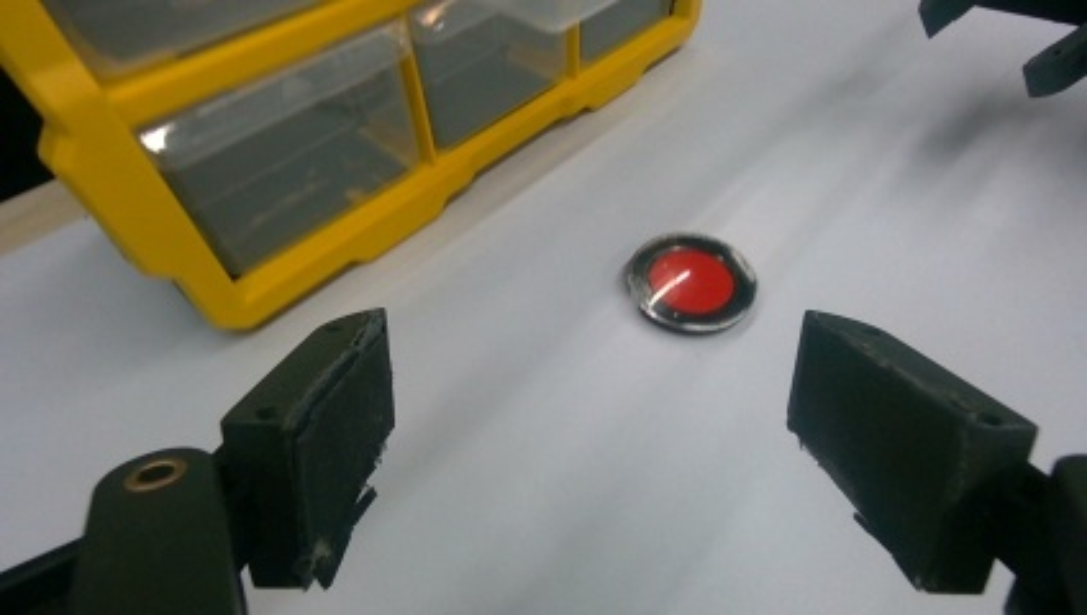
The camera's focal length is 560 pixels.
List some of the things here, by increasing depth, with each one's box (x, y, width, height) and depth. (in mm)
yellow plastic drawer organizer: [0, 0, 700, 328], 230 mm
red round button: [649, 249, 87, 66], 275 mm

